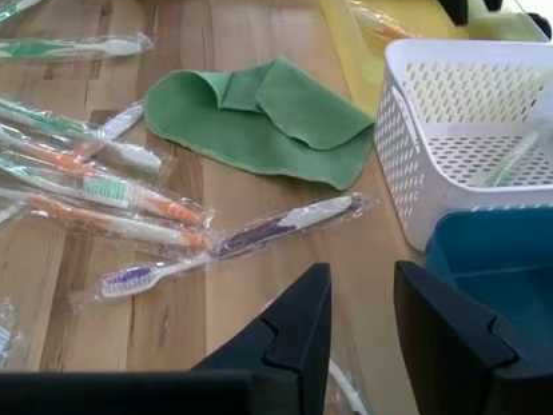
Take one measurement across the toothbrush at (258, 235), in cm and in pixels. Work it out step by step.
Real size ≈ 18.4 cm
Edges: (102, 291), (363, 199)
Apparent size = sqrt((363 - 102)^2 + (291 - 199)^2) = 277 px
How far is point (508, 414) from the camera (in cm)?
5.3
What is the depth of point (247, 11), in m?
0.469
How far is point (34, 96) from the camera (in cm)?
34.5
